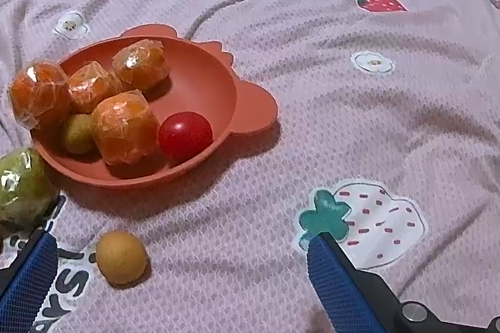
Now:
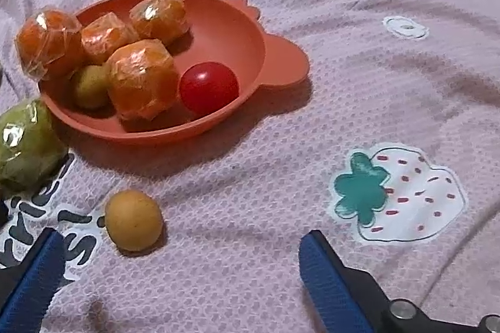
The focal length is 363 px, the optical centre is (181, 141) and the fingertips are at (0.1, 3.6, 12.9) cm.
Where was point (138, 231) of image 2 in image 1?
[125, 267]
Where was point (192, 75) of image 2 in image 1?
[169, 125]
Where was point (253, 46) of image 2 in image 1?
[226, 92]
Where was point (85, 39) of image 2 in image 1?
[72, 89]
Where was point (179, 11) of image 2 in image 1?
[158, 59]
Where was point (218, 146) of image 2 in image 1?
[194, 189]
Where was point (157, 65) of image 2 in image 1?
[138, 116]
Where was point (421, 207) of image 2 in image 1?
[381, 237]
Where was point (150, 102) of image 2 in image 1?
[132, 150]
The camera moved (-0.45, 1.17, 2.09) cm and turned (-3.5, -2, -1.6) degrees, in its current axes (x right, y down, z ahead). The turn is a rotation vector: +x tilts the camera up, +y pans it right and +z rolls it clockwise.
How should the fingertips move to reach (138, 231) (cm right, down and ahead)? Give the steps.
Match in image 1: (125, 267)
Lens distortion: too large to triangulate
Depth ≈ 14.7 cm
Right of the camera = (x − centre x) × depth ÷ focal length = (138 − 181) × 14.7 ÷ 363 = -1.7 cm
Down from the camera = (y − centre y) × depth ÷ focal length = (231 − 141) × 14.7 ÷ 363 = 3.6 cm
From the fingertips = (right, down, depth) − fingertips = (-1.7, 3.6, 14.7) − (0.1, 3.6, 12.9) = (-1.8, 0.0, 1.8) cm
Would closing now pinch that exact spot? no
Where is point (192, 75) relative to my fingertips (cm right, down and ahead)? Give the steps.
Match in image 1: (169, 125)
Lens distortion: small
Without the rotation = (169, 125) rotated by (3.5, 2, 1.6) degrees = (182, 103)
Parallax in y = 103 − 75 = 28 px
Pixels from centre = 103 − 141 = -38 px
Depth = (focal length × move down − pixels from centre × move ahead) ÷ parallax = (363 × 1.17 − (-38) × 2.09) ÷ 28 = (424.71 − (-79.42)) ÷ 28 = 504.13 ÷ 28 = 18.0 cm
Right of the camera = (x − centre x) × depth ÷ focal length = (192 − 181) × 18.0 ÷ 363 = 0.5 cm
Down from the camera = (y − centre y) × depth ÷ focal length = (75 − 141) × 18.0 ÷ 363 = -3.3 cm
From the fingertips = (right, down, depth) − fingertips = (0.5, -3.3, 18.0) − (0.1, 3.6, 12.9) = (0.4, -6.9, 5.1) cm
Would closing now pinch that exact spot? no
